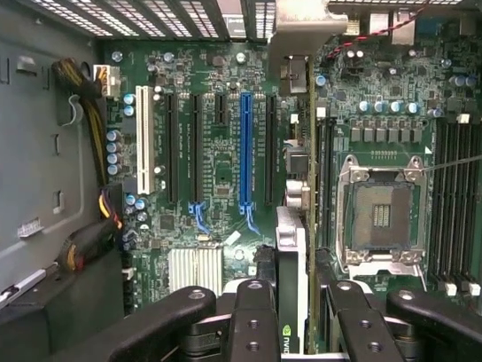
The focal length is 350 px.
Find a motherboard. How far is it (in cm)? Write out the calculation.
Pixel: (211, 145)
Opposite edges: (110, 175), (464, 159)
Size in pixels = √((464 − 110)² + (175 − 159)²) = 354 px
True size ≈ 29.5 cm
Depth = focal length × true size ÷ size in pixels = 350 × 29.5 ÷ 354 = 29.2 cm
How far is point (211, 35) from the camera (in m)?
0.265
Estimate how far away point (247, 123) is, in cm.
28.3
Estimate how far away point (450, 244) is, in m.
0.302
